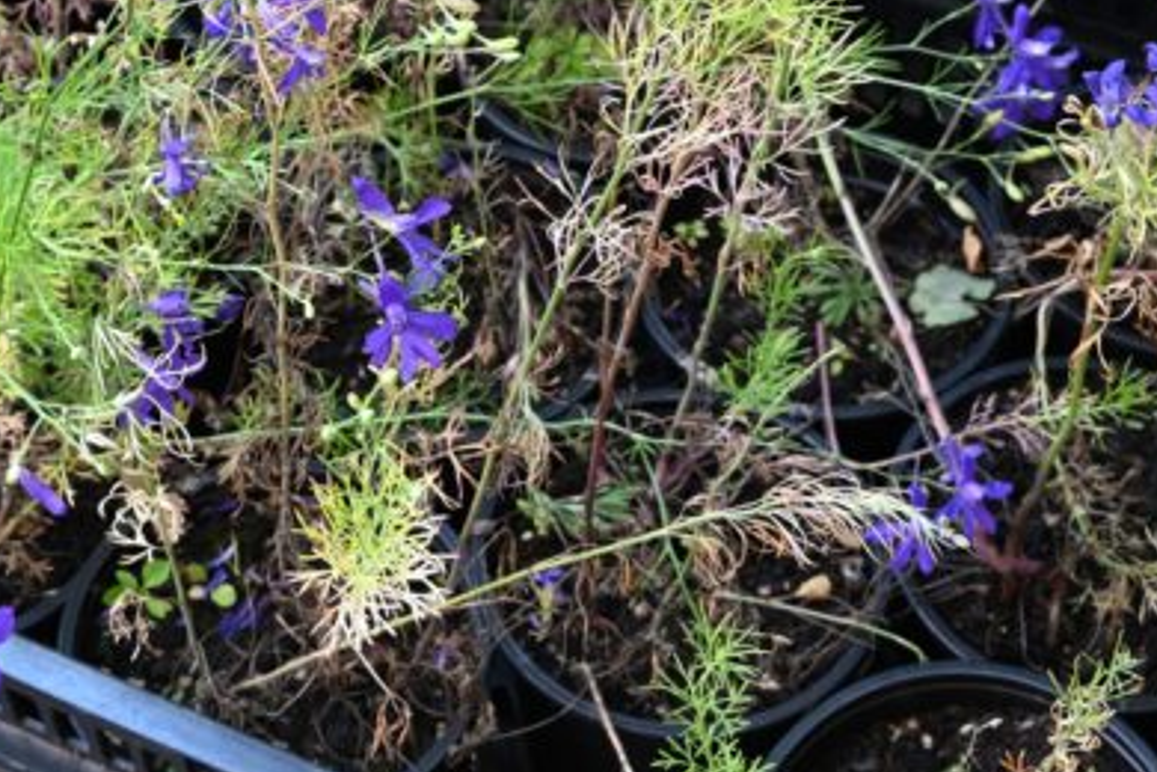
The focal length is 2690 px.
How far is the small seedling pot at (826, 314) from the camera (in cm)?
87.1
